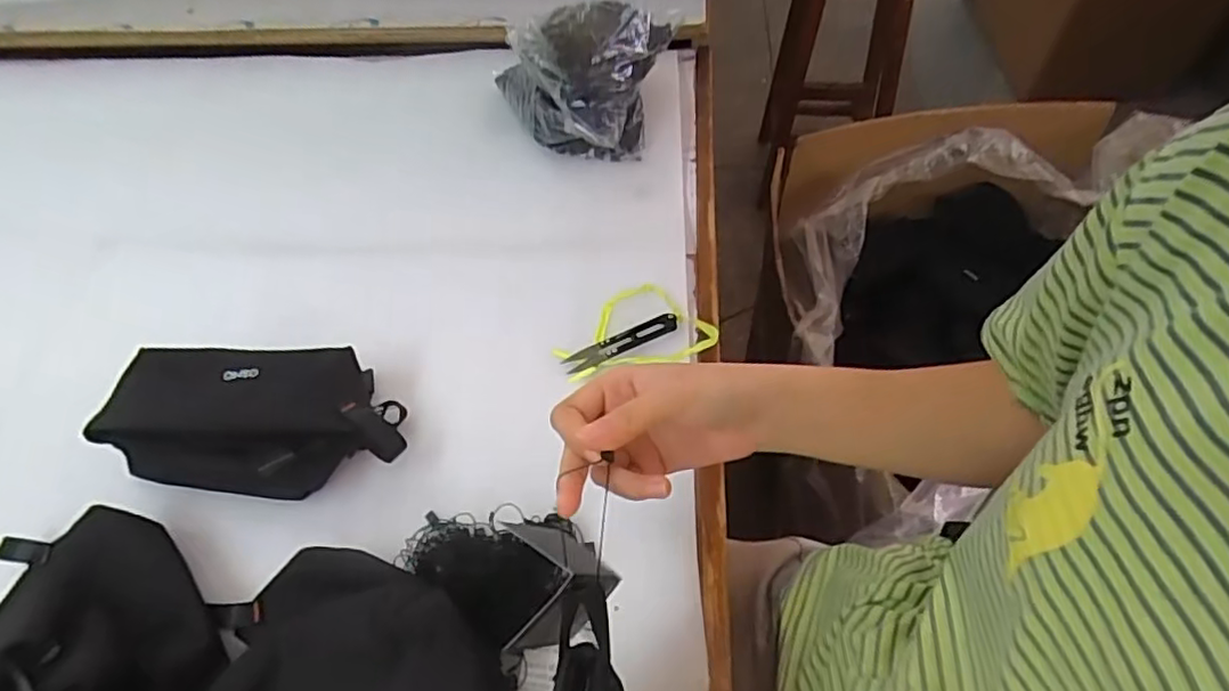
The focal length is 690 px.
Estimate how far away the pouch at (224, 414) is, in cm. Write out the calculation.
Endpoints: (86, 424), (401, 422)
Physical size ≈ 23.9 cm
Size in pixels = √((401 - 86)² + (424 - 422)²) = 315 px
Distance from the camera = focal length × physical size / size in pixels = 690 × 23.9 / 315 = 52.4 cm
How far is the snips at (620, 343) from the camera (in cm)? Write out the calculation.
Endpoints: (568, 367), (677, 318)
Physical size ≈ 10.2 cm
Size in pixels = √((677 - 568)² + (367 - 318)²) = 120 px
Distance from the camera = focal length × physical size / size in pixels = 690 × 10.2 / 120 = 58.6 cm
